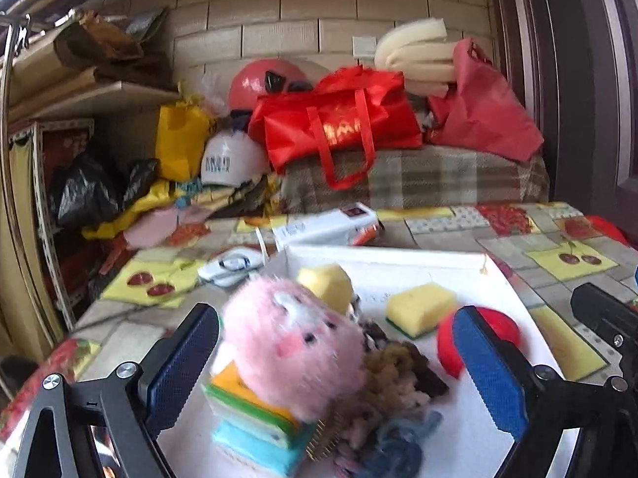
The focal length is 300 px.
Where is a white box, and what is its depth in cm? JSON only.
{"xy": [327, 227], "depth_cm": 42.0}
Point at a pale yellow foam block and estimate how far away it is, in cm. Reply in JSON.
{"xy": [327, 283], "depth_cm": 22.6}
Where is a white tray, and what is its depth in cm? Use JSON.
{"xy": [487, 266], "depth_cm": 31.4}
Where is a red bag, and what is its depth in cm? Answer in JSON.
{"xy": [339, 124], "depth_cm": 66.2}
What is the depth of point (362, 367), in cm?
13.9
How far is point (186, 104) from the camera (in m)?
0.77
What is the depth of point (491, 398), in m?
0.07
